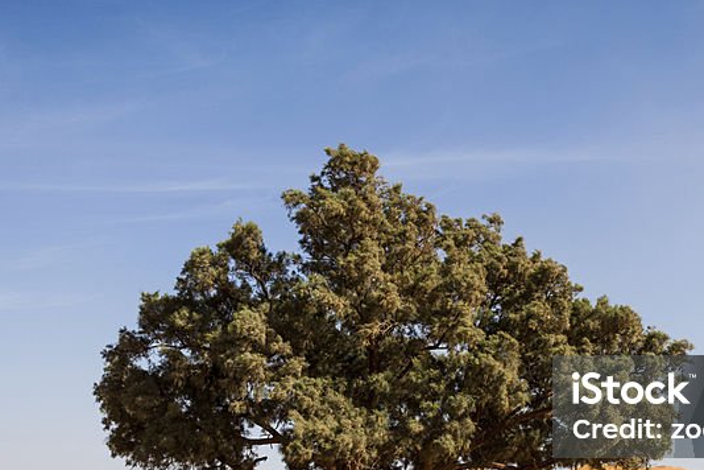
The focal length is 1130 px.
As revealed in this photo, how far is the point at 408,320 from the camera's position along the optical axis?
24.2m

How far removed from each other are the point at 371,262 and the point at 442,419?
3604 millimetres

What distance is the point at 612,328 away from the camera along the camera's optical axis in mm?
25199

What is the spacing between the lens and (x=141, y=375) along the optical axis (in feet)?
82.7

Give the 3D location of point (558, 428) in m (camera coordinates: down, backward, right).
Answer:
(4.25, -24.52, 4.53)

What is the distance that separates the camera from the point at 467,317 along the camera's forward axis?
23492mm

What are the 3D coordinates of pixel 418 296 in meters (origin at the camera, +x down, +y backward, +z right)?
(1.33, -24.34, 1.44)

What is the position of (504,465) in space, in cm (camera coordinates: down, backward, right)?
(528, -2563, 349)

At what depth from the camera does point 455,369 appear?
23.4 metres

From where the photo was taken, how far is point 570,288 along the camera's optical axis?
25908 mm

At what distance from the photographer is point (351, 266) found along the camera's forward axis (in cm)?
2383

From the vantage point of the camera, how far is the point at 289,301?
24.3 meters

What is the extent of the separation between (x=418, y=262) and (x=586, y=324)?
4.11m

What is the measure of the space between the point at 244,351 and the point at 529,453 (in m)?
7.19

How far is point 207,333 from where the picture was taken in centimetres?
2407

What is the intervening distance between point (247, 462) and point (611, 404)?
8153 millimetres

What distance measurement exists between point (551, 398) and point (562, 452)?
1206 mm

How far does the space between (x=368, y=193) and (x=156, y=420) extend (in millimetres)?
6775
